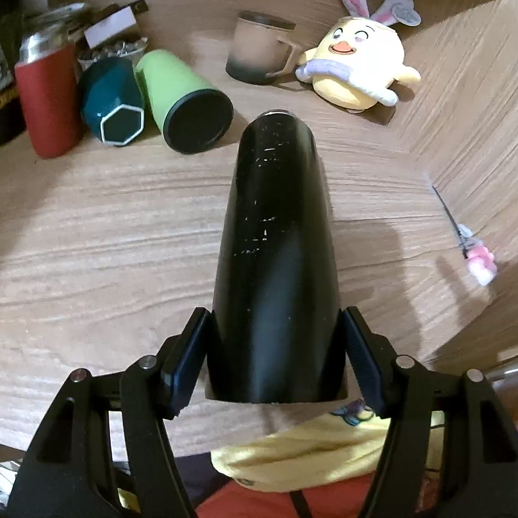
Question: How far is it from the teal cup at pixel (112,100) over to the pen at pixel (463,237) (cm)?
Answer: 42.9 centimetres

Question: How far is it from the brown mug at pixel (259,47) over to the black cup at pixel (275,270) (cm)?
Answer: 35.0 centimetres

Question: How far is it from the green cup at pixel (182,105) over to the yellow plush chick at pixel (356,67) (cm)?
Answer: 27.2 centimetres

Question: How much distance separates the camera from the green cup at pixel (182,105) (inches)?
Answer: 6.6 inches

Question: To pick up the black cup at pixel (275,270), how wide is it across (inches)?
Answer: 2.2 inches

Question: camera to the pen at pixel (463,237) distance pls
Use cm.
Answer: 27.8 centimetres

